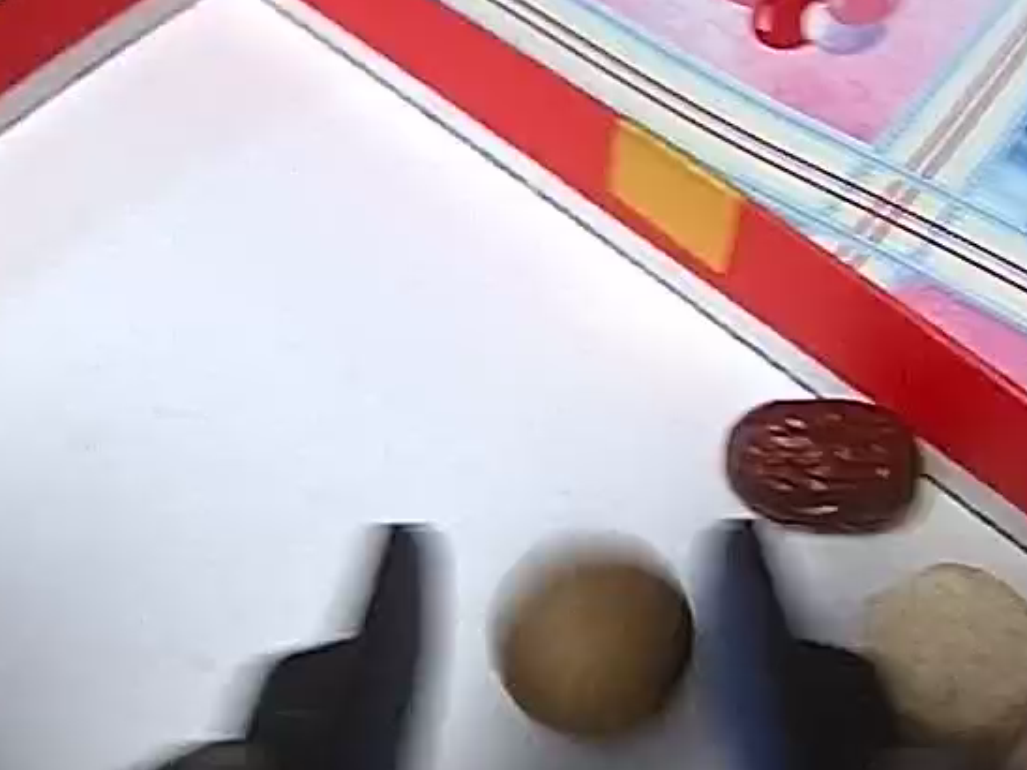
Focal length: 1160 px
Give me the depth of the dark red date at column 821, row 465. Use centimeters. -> 16 centimeters
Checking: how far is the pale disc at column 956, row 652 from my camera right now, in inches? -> 5 inches
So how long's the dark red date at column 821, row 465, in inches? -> 1 inch
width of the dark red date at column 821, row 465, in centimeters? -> 2 centimeters
